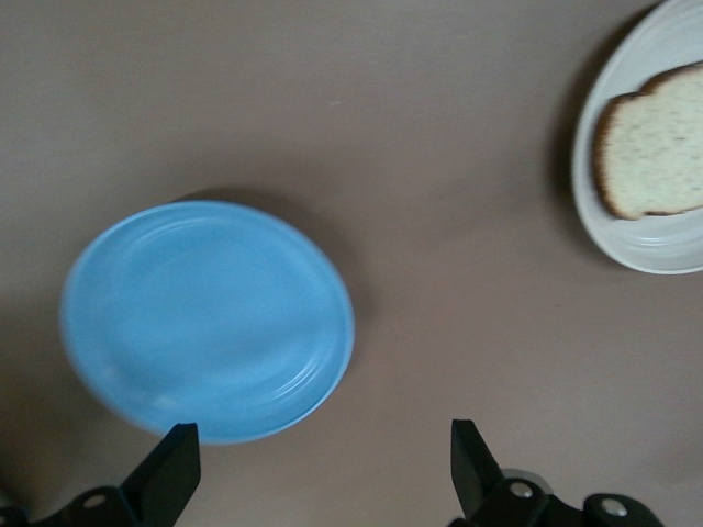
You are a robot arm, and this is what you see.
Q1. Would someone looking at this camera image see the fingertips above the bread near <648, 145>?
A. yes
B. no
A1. B

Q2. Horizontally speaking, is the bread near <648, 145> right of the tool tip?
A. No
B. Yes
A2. B

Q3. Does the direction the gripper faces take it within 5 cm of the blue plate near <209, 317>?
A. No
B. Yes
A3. A

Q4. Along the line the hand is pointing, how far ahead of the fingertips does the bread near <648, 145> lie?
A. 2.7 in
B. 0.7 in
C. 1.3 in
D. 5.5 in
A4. D

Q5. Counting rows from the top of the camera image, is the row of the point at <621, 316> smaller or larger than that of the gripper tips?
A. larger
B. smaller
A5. B

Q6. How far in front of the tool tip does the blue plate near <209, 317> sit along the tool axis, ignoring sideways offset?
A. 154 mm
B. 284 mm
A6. A

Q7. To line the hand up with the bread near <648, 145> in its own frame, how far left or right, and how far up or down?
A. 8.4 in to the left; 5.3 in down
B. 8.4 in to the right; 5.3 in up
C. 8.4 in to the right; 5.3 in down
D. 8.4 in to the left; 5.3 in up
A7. B

